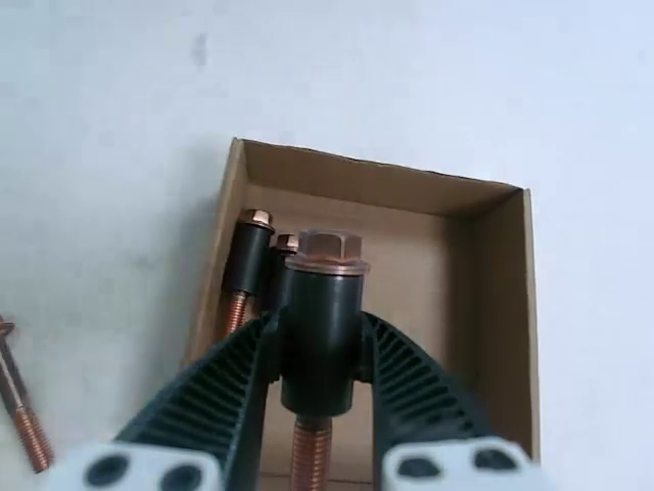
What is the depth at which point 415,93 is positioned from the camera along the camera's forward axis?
0.289 meters

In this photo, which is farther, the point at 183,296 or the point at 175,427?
the point at 183,296

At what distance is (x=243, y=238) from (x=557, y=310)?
0.181 meters

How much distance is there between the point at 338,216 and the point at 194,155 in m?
0.086

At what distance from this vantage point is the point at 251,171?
24.2 centimetres

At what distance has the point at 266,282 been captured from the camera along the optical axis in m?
0.231

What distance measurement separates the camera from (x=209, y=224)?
243 mm

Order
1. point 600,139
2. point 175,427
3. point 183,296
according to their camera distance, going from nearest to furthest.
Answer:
point 175,427 → point 183,296 → point 600,139

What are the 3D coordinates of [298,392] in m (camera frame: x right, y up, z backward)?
(-0.010, -0.039, -0.123)

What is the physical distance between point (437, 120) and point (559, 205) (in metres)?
0.091

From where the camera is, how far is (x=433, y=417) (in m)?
0.089

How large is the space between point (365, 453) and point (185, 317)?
11.1cm

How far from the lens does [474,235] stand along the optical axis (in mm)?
260

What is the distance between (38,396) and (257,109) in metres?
0.181

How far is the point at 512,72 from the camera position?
12.11 inches

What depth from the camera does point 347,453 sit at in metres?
0.224

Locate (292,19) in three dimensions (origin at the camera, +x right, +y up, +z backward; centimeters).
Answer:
(-2.8, 14.1, -29.0)

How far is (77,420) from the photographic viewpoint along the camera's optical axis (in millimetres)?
210

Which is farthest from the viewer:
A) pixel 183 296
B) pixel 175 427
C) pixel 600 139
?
pixel 600 139

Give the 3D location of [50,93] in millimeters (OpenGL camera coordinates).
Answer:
(-155, 83, -251)

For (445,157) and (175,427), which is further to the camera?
(445,157)

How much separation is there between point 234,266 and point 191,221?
0.040 metres

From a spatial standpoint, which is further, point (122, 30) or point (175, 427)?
point (122, 30)
